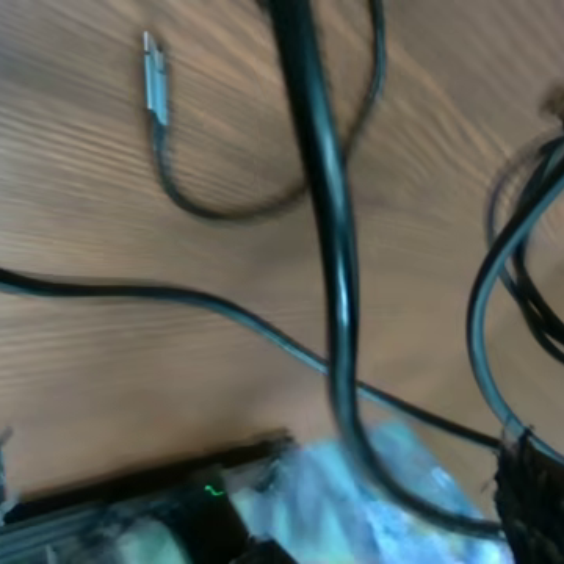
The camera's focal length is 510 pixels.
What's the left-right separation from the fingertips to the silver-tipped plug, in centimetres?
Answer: left 3.7 centimeters
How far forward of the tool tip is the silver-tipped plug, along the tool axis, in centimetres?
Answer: about 13.3 centimeters
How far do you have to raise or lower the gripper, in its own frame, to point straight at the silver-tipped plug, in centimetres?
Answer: up 6.4 centimeters
